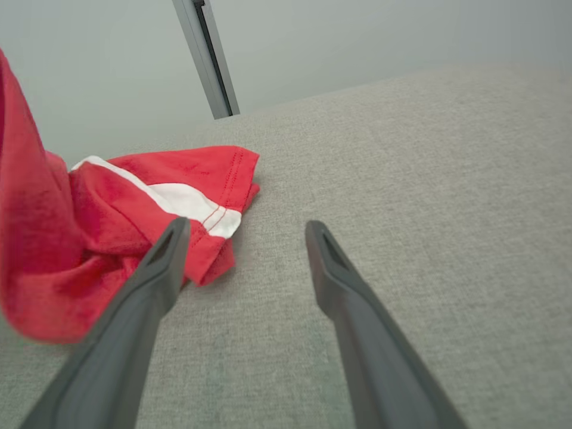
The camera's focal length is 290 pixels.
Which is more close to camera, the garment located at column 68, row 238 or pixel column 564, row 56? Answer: The garment located at column 68, row 238 is nearer the lens.
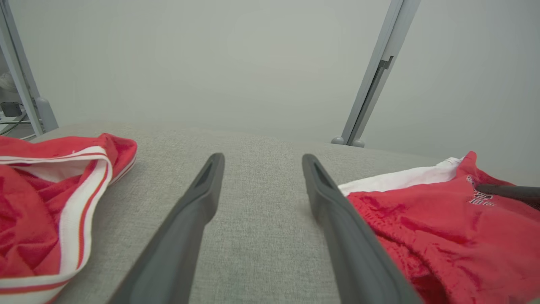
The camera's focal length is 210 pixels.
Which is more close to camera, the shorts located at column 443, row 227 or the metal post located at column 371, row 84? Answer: The shorts is nearer the lens.
